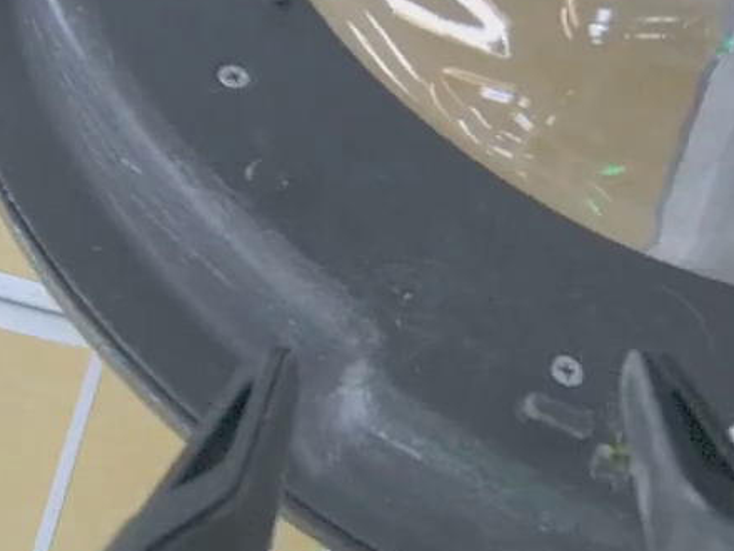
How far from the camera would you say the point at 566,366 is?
0.152 metres

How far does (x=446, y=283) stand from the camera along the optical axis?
158 mm

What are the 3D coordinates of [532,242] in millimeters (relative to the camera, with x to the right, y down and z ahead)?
(35, -7, 170)

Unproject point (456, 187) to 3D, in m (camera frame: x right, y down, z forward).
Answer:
(0.019, -0.019, 0.173)

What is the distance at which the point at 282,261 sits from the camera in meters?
0.152

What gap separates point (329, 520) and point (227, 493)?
0.055 meters

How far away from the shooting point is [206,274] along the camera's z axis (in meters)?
0.153

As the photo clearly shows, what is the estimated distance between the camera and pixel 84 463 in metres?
1.165

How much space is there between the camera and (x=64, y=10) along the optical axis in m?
0.173

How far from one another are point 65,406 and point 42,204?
108.8cm

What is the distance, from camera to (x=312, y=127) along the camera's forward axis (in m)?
0.173

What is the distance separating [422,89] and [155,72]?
0.061 m

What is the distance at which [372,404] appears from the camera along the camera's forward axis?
0.142 m

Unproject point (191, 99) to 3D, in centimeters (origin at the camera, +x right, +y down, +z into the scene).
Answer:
(-3.4, -3.4, 16.7)

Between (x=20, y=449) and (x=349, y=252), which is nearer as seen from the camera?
(x=349, y=252)

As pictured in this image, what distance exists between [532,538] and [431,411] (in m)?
0.028

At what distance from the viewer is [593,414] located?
14.9 centimetres

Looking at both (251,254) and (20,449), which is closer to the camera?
(251,254)
